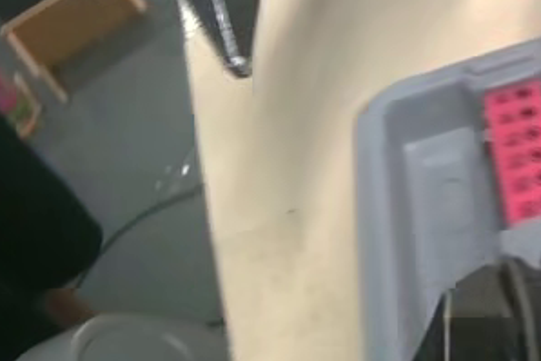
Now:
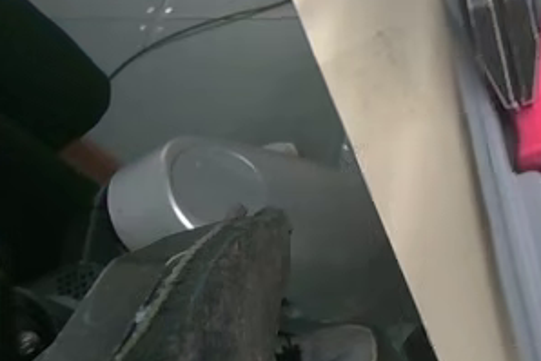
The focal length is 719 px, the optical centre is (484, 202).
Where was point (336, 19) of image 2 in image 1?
[251, 190]
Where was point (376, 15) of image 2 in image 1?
[299, 187]
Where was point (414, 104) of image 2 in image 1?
[326, 302]
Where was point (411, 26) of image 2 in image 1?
[338, 202]
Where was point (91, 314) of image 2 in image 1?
on the gripper
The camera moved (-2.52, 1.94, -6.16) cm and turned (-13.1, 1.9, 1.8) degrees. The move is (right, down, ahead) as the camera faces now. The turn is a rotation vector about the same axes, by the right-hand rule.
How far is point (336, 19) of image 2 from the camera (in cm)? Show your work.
In image 1: (251, 190)
Lens distortion: small
Without the rotation = (251, 190) rotated by (13.1, -1.9, -1.8) degrees = (214, 29)
Disparity in x = 214 − 336 = -122 px
Pixels from centre = 214 − 484 = -270 px
Depth = (focal length × move right − pixels from centre × move ahead) ÷ disparity = (719 × (-2.52) − (-270) × (-6.16)) ÷ (-122) = (-1811.88 − 1663.2) ÷ (-122) = -3475.08 ÷ (-122) = 28.5 cm
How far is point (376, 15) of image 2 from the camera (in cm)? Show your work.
In image 1: (299, 187)
Lens distortion: small
Without the rotation = (299, 187) rotated by (13.1, -1.9, -1.8) degrees = (264, 24)
Disparity in x = 264 − 376 = -112 px
Pixels from centre = 264 − 484 = -220 px
Depth = (focal length × move right − pixels from centre × move ahead) ÷ disparity = (719 × (-2.52) − (-220) × (-6.16)) ÷ (-112) = (-1811.88 − 1355.2) ÷ (-112) = -3167.08 ÷ (-112) = 28.3 cm
